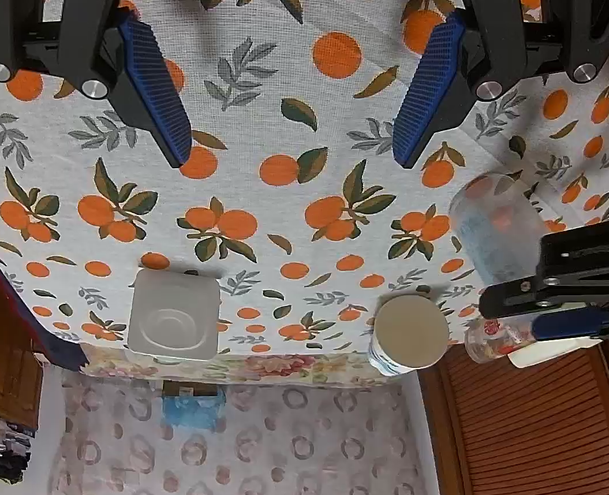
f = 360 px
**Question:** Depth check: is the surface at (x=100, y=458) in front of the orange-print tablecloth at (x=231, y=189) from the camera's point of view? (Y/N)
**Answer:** N

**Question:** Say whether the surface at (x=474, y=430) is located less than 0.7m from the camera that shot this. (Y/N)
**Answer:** N

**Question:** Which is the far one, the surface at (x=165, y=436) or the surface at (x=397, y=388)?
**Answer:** the surface at (x=397, y=388)

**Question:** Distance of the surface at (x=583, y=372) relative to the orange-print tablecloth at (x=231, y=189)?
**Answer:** around 1.046m

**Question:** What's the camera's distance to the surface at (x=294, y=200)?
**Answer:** around 0.205m

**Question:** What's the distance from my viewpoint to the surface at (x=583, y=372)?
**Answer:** around 0.718m

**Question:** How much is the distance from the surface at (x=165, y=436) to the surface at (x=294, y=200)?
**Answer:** around 2.055m

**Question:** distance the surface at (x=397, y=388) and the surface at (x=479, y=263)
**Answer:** around 2.371m

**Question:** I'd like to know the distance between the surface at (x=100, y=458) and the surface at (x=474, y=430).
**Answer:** around 1.898m

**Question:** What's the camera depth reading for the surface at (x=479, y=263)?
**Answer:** around 0.193m

